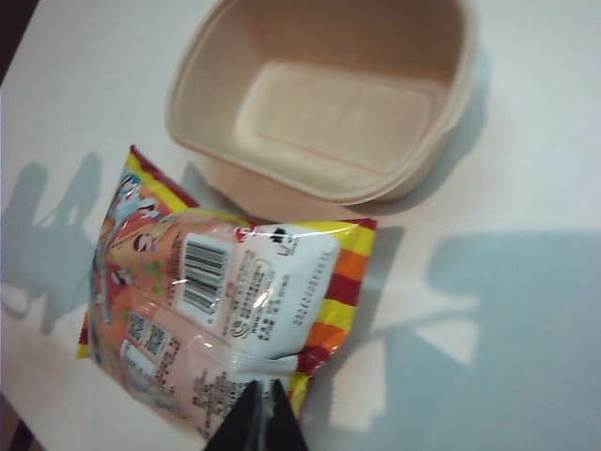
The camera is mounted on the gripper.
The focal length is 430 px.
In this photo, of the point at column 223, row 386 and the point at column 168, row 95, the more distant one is the point at column 168, row 95.
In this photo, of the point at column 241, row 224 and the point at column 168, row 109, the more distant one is the point at column 168, row 109.
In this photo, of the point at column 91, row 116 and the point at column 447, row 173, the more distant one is the point at column 91, row 116.
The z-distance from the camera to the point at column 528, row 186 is 185 millimeters.
